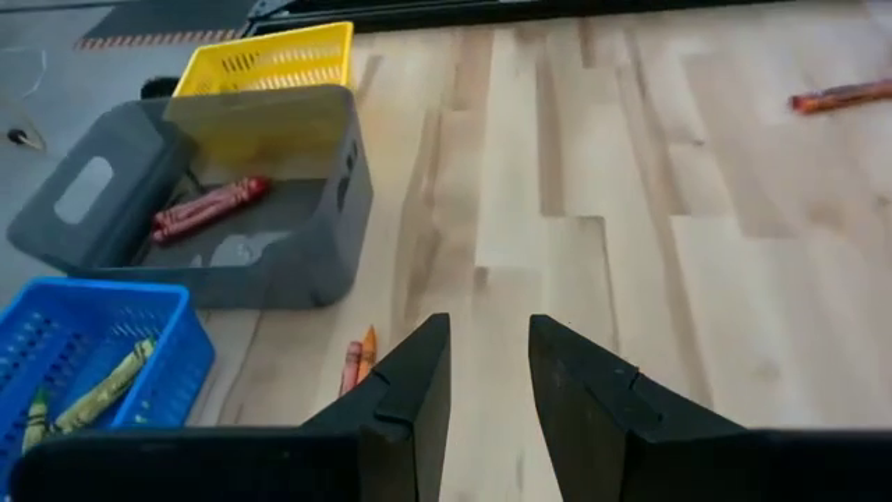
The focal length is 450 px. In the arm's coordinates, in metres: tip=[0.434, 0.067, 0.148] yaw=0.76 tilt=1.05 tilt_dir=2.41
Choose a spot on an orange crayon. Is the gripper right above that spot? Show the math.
Orange crayon: at (370, 342)
Where the gripper would land: (511, 484)
Error right in the picture ≈ -0.078 m
Error up in the picture ≈ 0.080 m
Picture right, in the arm's axes = (cos(yaw), sin(yaw)) = (cos(0.76), sin(0.76)) = (0.725, 0.689)
Picture up, in the arm's axes = (-sin(yaw), cos(yaw)) = (-0.689, 0.725)
Move = error right * picture right + error up * picture up = -0.078 * (0.725, 0.689) + 0.080 * (-0.689, 0.725) = (-0.112, 0.004) m
New position = tip + move = (0.434, 0.067) + (-0.112, 0.004) = (0.322, 0.071) m
Distance to move = sqrt((-0.112)^2 + 0.004^2) = 0.112 m
Lined up (within 0.02 m)? 0.112 >= 0.02, so no
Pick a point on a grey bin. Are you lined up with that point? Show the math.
Grey bin: at (271, 258)
Where the gripper would land: (511, 484)
Error right in the picture ≈ -0.121 m
Error up in the picture ≈ 0.102 m
Picture right, in the arm's axes = (cos(yaw), sin(yaw)) = (cos(0.76), sin(0.76)) = (0.725, 0.689)
Picture up, in the arm's axes = (-sin(yaw), cos(yaw)) = (-0.689, 0.725)
Move = error right * picture right + error up * picture up = -0.121 * (0.725, 0.689) + 0.102 * (-0.689, 0.725) = (-0.158, -0.009) m
New position = tip + move = (0.434, 0.067) + (-0.158, -0.009) = (0.276, 0.058) m
Distance to move = sqrt((-0.158)^2 + (-0.009)^2) = 0.158 m
Lined up (within 0.02 m)? 0.158 >= 0.02, so no
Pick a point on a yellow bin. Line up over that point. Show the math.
Yellow bin: at (298, 57)
Where the gripper would land: (511, 484)
Error right in the picture ≈ -0.171 m
Error up in the picture ≈ 0.369 m
Picture right, in the arm's axes = (cos(yaw), sin(yaw)) = (cos(0.76), sin(0.76)) = (0.725, 0.689)
Picture up, in the arm's axes = (-sin(yaw), cos(yaw)) = (-0.689, 0.725)
Move = error right * picture right + error up * picture up = -0.171 * (0.725, 0.689) + 0.369 * (-0.689, 0.725) = (-0.378, 0.150) m
New position = tip + move = (0.434, 0.067) + (-0.378, 0.150) = (0.056, 0.217) m
Distance to move = sqrt((-0.378)^2 + 0.150^2) = 0.407 m
Already lined up (within 0.02 m)? 0.407 >= 0.02, so no
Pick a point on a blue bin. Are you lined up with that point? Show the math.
Blue bin: at (75, 321)
Where the gripper would land: (511, 484)
Error right in the picture ≈ -0.269 m
Error up in the picture ≈ 0.096 m
Picture right, in the arm's axes = (cos(yaw), sin(yaw)) = (cos(0.76), sin(0.76)) = (0.725, 0.689)
Picture up, in the arm's axes = (-sin(yaw), cos(yaw)) = (-0.689, 0.725)
Move = error right * picture right + error up * picture up = -0.269 * (0.725, 0.689) + 0.096 * (-0.689, 0.725) = (-0.261, -0.116) m
New position = tip + move = (0.434, 0.067) + (-0.261, -0.116) = (0.173, -0.049) m
Distance to move = sqrt((-0.261)^2 + (-0.116)^2) = 0.286 m
Lined up (within 0.02 m)? 0.286 >= 0.02, so no
